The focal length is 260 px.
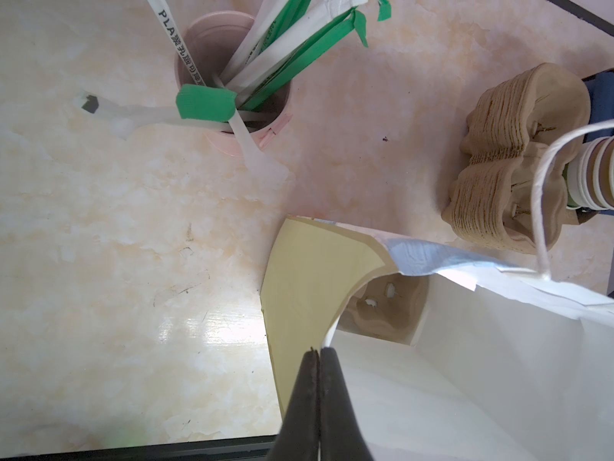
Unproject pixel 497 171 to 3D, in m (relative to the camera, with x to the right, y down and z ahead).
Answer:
(0.234, -0.068, 0.304)

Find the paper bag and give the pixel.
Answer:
(503, 379)

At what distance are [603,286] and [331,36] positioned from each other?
2.430ft

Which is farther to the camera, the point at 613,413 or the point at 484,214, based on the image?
the point at 484,214

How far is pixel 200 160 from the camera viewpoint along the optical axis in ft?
1.035

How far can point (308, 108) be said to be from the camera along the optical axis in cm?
34.0

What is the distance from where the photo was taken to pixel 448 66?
384 millimetres

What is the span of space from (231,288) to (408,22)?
43.4 centimetres

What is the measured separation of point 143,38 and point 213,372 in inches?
15.05

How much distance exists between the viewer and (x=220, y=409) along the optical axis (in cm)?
35.2

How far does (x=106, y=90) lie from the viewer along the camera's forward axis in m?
0.286

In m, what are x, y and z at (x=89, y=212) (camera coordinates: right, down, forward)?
(-0.241, -0.020, 0.295)

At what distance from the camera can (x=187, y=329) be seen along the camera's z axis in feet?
1.089

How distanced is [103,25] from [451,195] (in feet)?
1.577

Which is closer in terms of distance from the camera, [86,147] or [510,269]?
[510,269]

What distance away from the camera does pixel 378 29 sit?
352 mm

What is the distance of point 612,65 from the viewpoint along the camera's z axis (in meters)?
0.473

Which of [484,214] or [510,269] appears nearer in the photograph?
[510,269]
